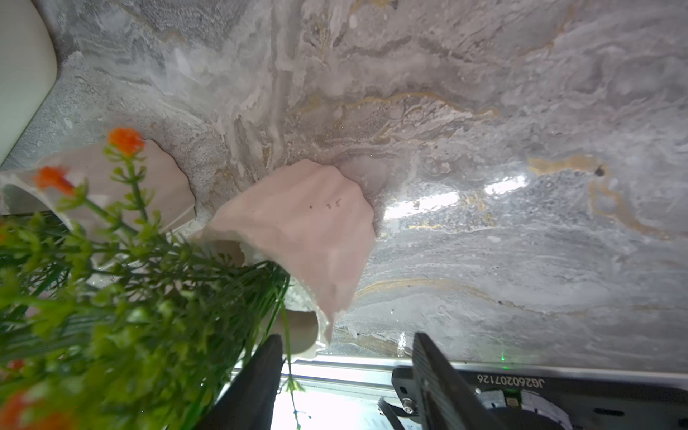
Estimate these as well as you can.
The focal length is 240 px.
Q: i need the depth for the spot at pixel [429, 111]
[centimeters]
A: about 12.9 cm
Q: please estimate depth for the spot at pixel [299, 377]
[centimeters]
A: about 31.6 cm
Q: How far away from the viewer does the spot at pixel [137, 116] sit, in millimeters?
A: about 203 mm
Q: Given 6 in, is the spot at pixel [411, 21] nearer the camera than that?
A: yep
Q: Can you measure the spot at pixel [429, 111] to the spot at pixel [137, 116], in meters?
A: about 0.234 m
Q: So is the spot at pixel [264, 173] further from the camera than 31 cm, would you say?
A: nope
